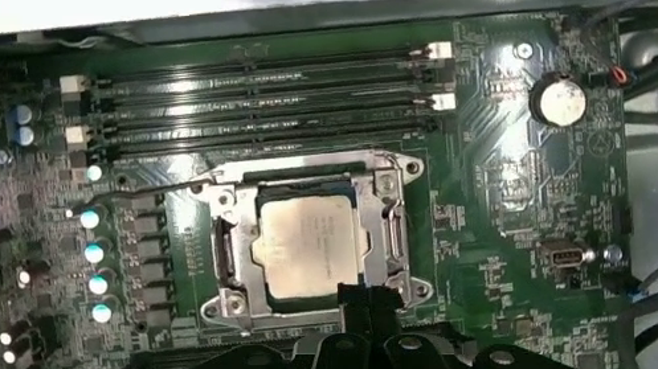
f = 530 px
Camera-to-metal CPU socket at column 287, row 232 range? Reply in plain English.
It's roughly 22.5 centimeters from the lens.

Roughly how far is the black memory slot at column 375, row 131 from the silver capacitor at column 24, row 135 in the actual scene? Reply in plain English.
Close to 14.9 centimeters.

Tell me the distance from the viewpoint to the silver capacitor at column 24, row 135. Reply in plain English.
Estimated at 21.9 centimeters.

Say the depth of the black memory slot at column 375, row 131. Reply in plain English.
22.9 centimeters or so.

